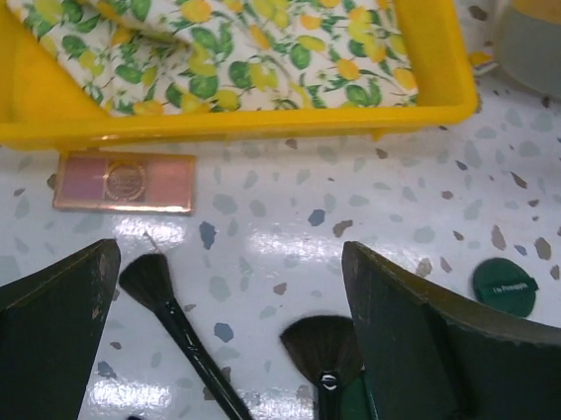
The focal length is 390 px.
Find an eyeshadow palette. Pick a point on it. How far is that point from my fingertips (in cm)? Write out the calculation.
Where the fingertips would meet: at (229, 249), depth: about 14.8 cm
Eyeshadow palette: at (96, 180), depth: about 29.9 cm
Forward = object depth - fingertip depth = 29.9 - 14.8 = 15.1 cm
Right of the fingertips: about -11.2 cm
Down from the fingertips: about -2.9 cm
Total distance = sqrt(forward^2 + right^2 + down^2) = sqrt(15.1^2 + (-11.2)^2 + (-2.9)^2) = 19.0 cm
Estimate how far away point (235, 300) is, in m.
0.292
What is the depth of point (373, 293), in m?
0.112
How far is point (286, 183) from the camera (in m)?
0.319
